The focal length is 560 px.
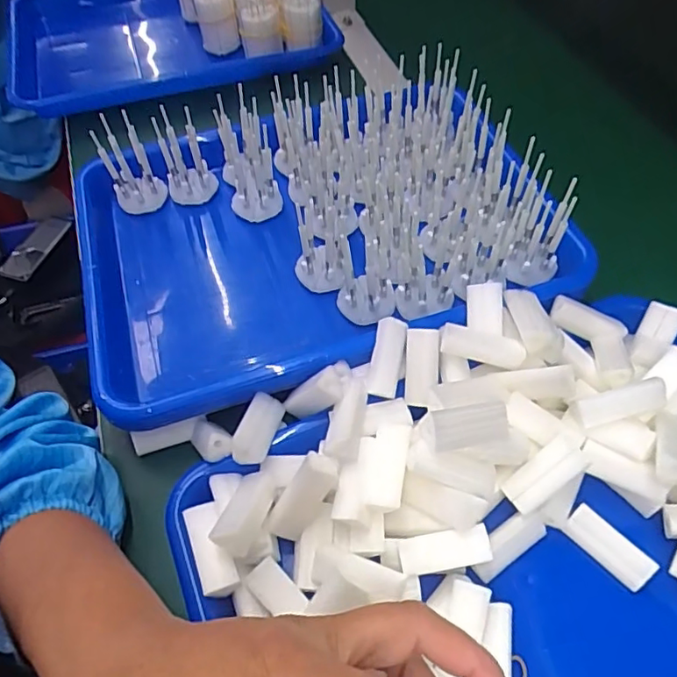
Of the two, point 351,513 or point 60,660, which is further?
point 351,513

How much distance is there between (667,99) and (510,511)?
1001 millimetres

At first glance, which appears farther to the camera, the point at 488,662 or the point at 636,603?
the point at 636,603

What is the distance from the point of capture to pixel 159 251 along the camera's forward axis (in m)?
0.427

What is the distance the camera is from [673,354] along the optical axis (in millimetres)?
319

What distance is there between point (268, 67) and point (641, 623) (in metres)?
0.550

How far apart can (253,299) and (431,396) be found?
0.158 meters

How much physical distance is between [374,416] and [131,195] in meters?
0.262

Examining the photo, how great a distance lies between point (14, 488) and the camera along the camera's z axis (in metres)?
0.271

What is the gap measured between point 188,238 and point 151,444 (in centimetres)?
16.6

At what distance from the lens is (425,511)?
0.293 m

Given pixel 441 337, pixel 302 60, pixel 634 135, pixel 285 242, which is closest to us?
pixel 441 337

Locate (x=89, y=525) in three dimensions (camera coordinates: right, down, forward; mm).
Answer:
(-123, 92, 277)

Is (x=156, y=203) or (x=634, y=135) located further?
(x=634, y=135)

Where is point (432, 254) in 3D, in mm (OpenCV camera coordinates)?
(68, -60, 403)

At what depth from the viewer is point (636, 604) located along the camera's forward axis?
293 millimetres

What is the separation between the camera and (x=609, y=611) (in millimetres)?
293

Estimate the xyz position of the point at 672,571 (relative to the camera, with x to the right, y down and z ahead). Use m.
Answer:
(0.168, 0.117, 0.283)

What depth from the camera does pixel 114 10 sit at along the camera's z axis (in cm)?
65.6

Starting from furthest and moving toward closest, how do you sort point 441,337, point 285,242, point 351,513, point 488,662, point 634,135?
point 634,135 → point 285,242 → point 441,337 → point 351,513 → point 488,662

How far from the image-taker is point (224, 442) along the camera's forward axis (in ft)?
1.021

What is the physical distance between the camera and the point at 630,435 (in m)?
0.301

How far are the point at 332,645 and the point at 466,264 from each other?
0.258 meters
